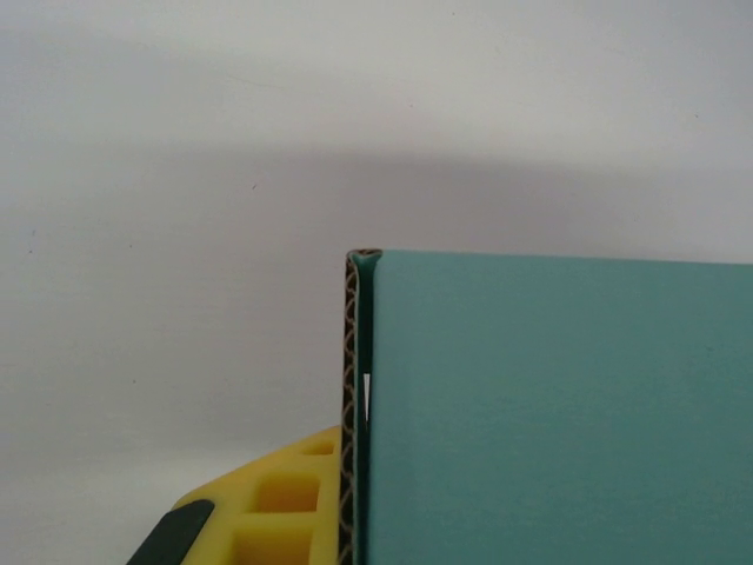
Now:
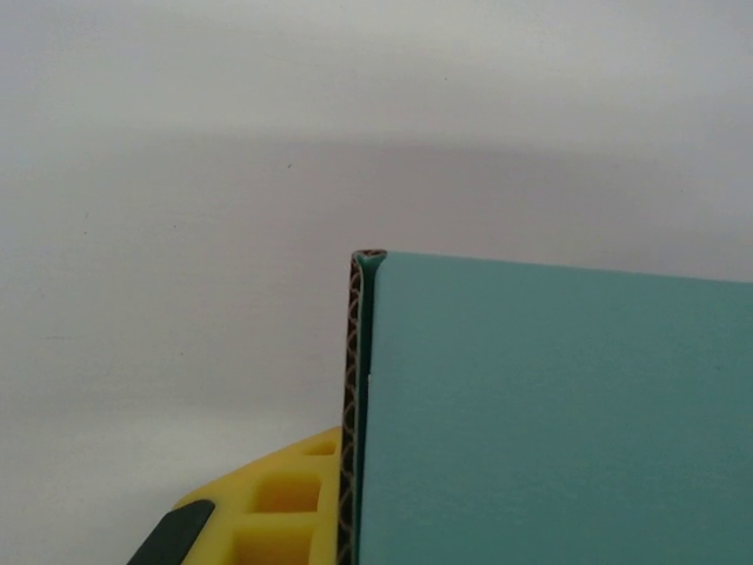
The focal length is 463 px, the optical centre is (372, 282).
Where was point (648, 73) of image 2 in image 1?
[596, 105]
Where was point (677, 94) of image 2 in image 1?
[622, 125]
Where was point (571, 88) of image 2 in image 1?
[524, 116]
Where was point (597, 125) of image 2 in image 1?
[550, 151]
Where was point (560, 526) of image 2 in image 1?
on the gripper
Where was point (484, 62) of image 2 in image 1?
[441, 89]
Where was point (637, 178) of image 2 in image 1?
[588, 202]
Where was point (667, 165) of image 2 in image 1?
[616, 191]
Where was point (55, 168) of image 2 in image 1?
out of view
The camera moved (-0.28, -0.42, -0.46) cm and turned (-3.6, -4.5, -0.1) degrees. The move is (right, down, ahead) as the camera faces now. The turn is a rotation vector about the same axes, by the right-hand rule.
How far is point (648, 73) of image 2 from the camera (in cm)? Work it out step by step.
Match in image 1: (596, 105)
Lens distortion: small
Without the rotation = (596, 105) rotated by (3.6, 4.5, 0.1) degrees = (650, 63)
Shift in y = 63 - 73 = -10 px
Pixels from centre = 63 - 282 = -219 px
Depth = (focal length * move down - pixels from centre * move ahead) / shift = (463 * (-0.42) - (-219) * (-0.46)) / (-10) = (-194.46 - 100.74) / (-10) = -295.2 / (-10) = 29.5 cm
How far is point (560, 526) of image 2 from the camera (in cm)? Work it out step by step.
Match in image 1: it moves with the camera, so can't triangulate
Depth ~ 5.3 cm
